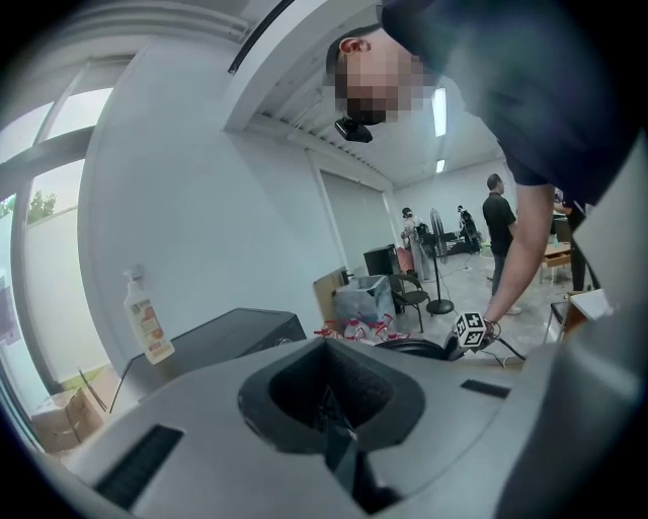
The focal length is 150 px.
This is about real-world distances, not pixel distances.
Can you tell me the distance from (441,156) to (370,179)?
2.23 metres

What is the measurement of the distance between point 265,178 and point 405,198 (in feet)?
16.23

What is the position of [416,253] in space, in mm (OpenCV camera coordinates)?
(2118, -170, 3161)

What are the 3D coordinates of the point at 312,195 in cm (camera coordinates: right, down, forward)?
(-14.7, -86.1, 188.3)

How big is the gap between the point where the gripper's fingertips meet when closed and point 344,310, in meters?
1.75

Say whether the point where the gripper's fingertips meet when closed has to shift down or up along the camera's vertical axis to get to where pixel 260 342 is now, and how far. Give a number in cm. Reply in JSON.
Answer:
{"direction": "down", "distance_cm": 15.8}

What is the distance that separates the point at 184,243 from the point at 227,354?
36.62 inches

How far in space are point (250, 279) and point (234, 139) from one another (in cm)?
137.7

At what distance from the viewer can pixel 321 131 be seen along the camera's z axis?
1.85 meters

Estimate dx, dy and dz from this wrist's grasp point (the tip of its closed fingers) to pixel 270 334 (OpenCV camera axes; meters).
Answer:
(-0.154, 0.148, 0.276)

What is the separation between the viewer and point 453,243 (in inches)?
164.64

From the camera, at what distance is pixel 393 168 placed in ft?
11.99

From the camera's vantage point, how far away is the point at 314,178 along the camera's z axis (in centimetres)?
197.8

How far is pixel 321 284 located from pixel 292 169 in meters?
1.43

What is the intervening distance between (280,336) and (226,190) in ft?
4.11

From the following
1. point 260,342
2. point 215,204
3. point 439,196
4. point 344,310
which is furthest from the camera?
point 439,196

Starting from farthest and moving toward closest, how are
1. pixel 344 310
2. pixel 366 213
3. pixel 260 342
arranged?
pixel 366 213, pixel 344 310, pixel 260 342

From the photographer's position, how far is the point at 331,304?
178.7 centimetres

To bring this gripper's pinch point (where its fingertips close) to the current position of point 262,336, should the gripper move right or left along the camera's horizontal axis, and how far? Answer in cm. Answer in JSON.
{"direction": "left", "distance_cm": 17.5}

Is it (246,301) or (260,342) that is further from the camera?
(246,301)

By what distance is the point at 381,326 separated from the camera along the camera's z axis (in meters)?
1.12

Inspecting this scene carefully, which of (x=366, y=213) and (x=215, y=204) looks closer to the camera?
(x=215, y=204)

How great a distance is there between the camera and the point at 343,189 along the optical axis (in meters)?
2.81

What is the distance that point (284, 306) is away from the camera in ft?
4.36

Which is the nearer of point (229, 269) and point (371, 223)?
point (229, 269)

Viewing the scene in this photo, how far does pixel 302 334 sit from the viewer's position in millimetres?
473

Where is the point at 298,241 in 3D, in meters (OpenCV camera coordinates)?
(-0.269, -0.207, 1.585)
